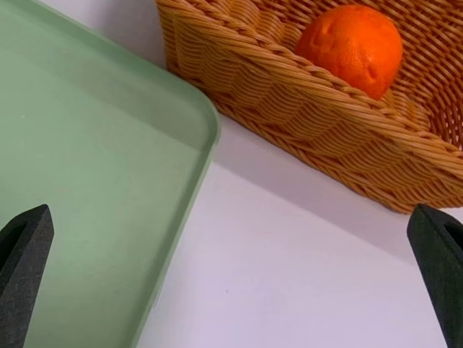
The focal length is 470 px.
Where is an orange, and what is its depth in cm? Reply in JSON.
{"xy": [349, 42], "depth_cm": 30.4}
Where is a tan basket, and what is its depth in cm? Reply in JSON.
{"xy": [442, 145], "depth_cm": 27.3}
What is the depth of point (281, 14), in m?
0.402
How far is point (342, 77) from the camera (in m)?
0.309
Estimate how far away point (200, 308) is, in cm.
26.9
